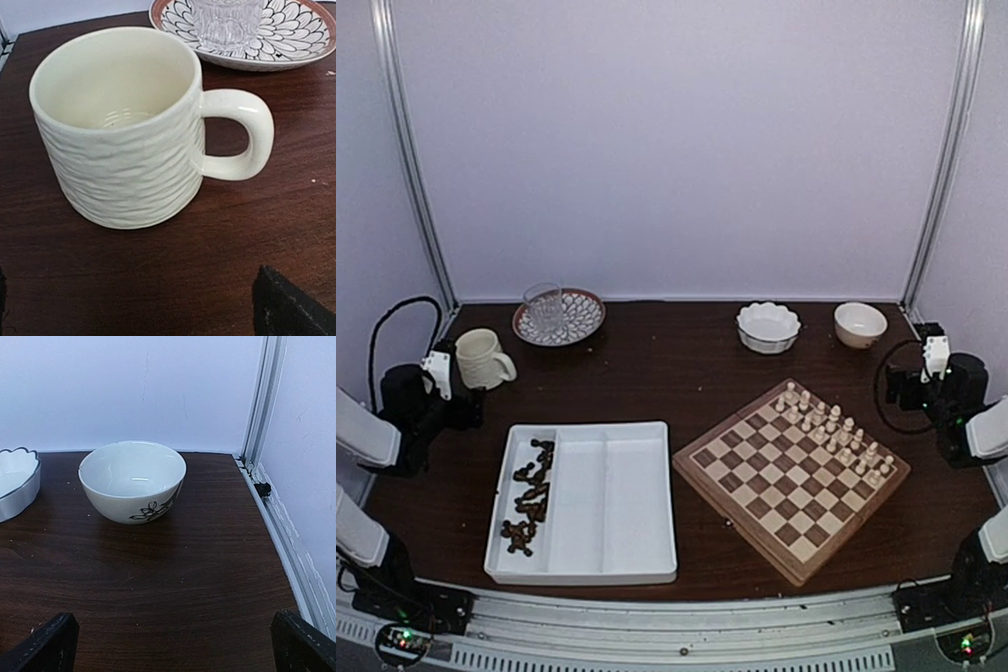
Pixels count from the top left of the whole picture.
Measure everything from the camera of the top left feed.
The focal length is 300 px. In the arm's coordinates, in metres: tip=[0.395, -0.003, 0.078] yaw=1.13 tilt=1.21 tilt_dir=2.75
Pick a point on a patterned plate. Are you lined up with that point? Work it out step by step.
Patterned plate: pixel (295, 23)
Going straight down, the gripper lands at: (146, 317)
Error right in the picture ≈ 0.191 m
Error up in the picture ≈ 0.274 m
Picture right, in the arm's axes = (cos(yaw), sin(yaw)) = (cos(1.13), sin(1.13)) = (0.427, 0.904)
Picture up, in the arm's axes = (-sin(yaw), cos(yaw)) = (-0.904, 0.427)
Move = error right · picture right + error up · picture up = 0.191 · (0.427, 0.904) + 0.274 · (-0.904, 0.427) = (-0.166, 0.290) m
Target = tip + move = (0.395, -0.003) + (-0.166, 0.290) = (0.229, 0.287) m
Length of the move = √((-0.166)² + 0.290²) = 0.334 m
Lined up (within 0.02 m)? 0.334 ≥ 0.02, so no
